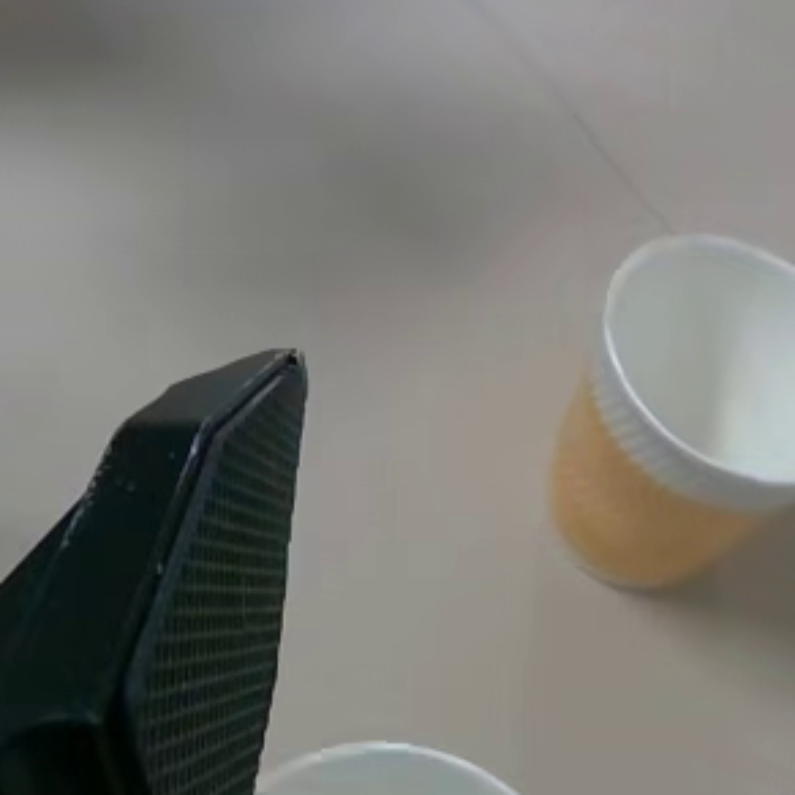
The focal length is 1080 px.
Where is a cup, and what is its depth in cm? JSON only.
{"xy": [722, 404], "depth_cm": 30.5}
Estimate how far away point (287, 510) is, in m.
0.097
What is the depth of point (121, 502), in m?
0.072
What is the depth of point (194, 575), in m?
0.070
